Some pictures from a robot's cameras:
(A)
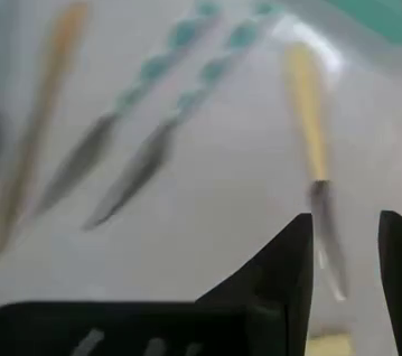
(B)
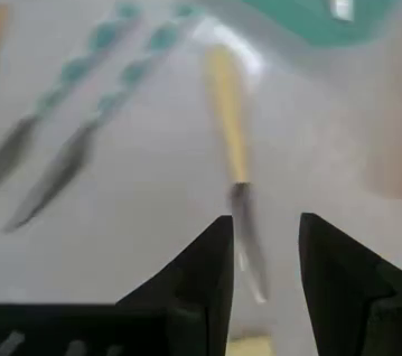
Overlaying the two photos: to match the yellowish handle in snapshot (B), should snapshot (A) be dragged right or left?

left

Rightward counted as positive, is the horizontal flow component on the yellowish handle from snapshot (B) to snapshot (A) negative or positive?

positive

